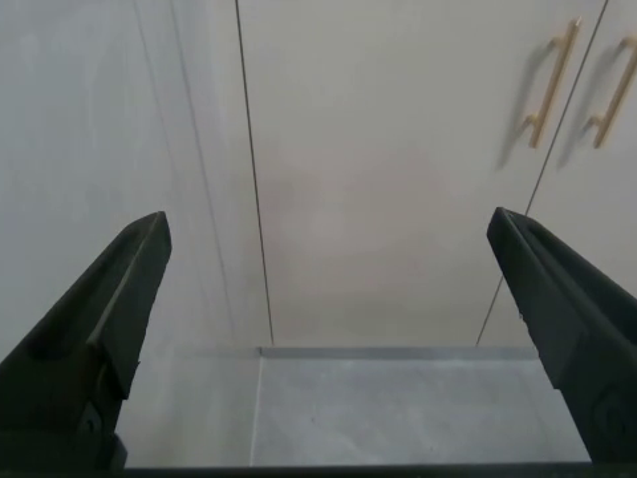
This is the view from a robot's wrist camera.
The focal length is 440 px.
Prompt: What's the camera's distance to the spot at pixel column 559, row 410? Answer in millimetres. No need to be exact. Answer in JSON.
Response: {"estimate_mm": 853}

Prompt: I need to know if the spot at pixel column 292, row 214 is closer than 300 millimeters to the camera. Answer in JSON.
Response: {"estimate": false}

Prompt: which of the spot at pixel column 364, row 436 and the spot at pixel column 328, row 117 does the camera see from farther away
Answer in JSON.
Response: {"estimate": "spot at pixel column 364, row 436"}

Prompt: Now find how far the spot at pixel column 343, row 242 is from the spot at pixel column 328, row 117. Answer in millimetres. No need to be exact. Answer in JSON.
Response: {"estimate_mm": 203}

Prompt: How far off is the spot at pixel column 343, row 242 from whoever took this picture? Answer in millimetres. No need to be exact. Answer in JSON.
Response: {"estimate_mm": 655}

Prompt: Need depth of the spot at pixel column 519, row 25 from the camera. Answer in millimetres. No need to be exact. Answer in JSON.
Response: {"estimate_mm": 468}

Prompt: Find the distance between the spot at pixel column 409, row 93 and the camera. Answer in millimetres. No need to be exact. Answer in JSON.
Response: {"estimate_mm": 510}

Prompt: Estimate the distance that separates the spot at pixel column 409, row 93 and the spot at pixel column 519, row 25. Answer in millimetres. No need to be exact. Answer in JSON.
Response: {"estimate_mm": 130}

